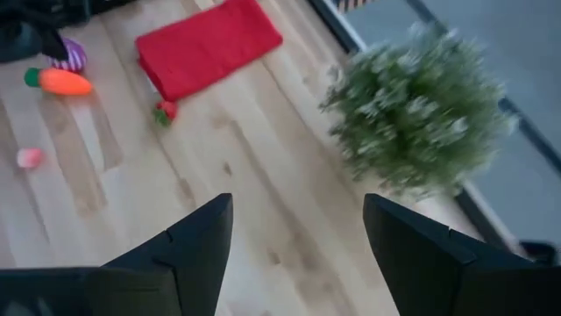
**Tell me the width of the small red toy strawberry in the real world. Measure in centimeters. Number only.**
3.1

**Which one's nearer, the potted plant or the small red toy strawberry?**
potted plant

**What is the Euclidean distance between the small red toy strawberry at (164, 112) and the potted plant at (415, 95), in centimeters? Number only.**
34.1

